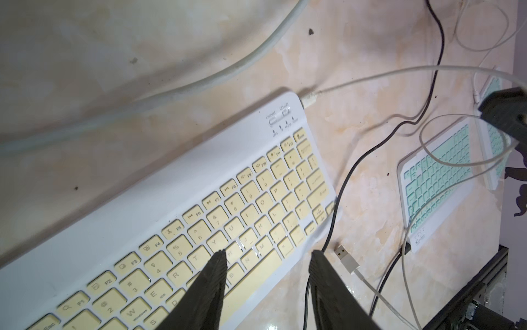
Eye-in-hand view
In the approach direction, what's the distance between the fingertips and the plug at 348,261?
0.085 m ahead.
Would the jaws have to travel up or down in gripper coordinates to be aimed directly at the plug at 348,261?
You'd move down.
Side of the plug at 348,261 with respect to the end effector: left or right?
Easy: right.
